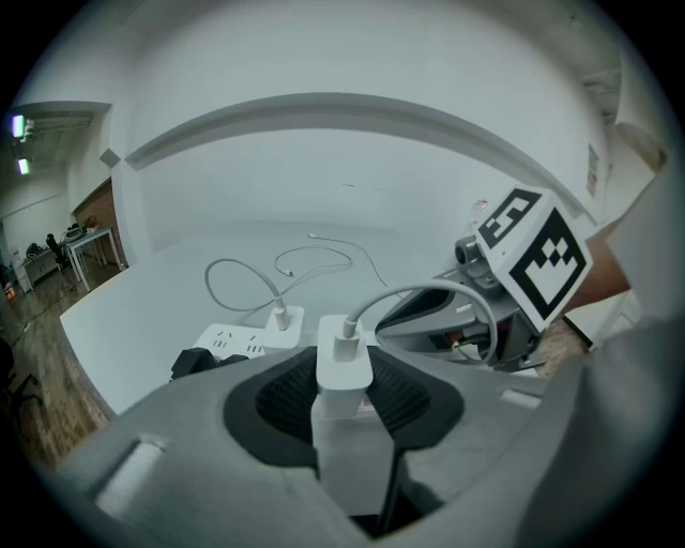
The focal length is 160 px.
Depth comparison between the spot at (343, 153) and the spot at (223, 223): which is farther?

The spot at (223, 223).

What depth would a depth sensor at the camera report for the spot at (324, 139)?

0.820 meters.

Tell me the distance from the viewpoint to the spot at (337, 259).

0.466 meters.

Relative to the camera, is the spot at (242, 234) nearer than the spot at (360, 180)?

Yep.

